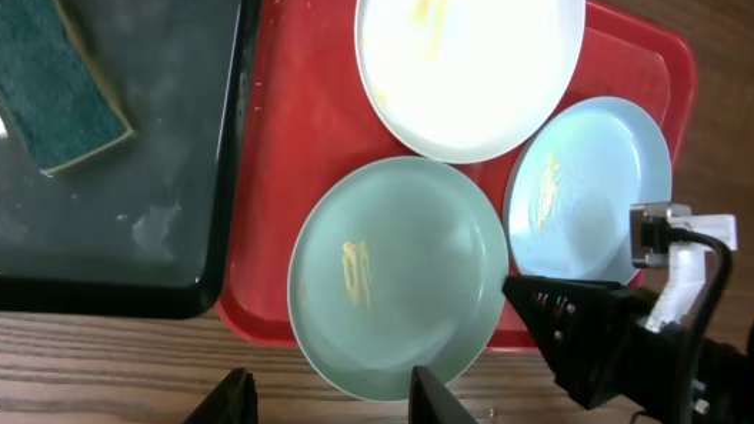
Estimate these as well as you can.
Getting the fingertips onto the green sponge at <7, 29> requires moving 16.8 cm to the left, 6.0 cm up and 18.7 cm forward.
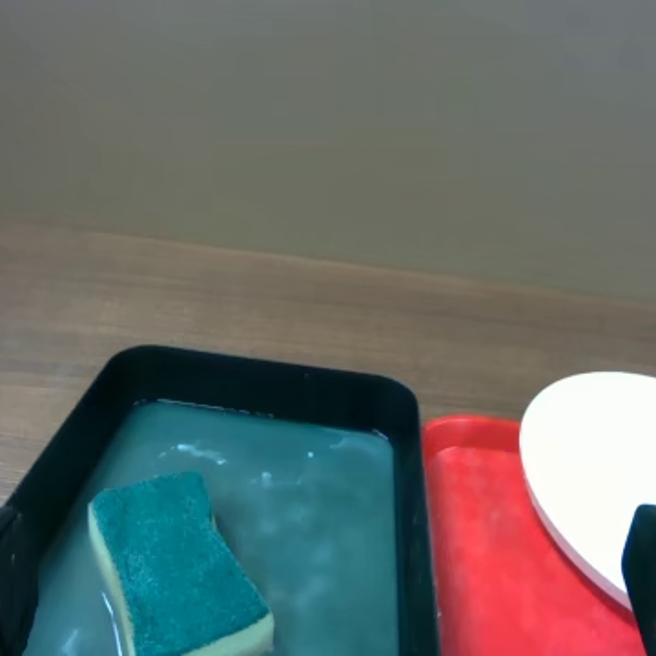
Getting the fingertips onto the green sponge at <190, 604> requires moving 5.5 cm to the left, 13.0 cm down and 9.2 cm forward.
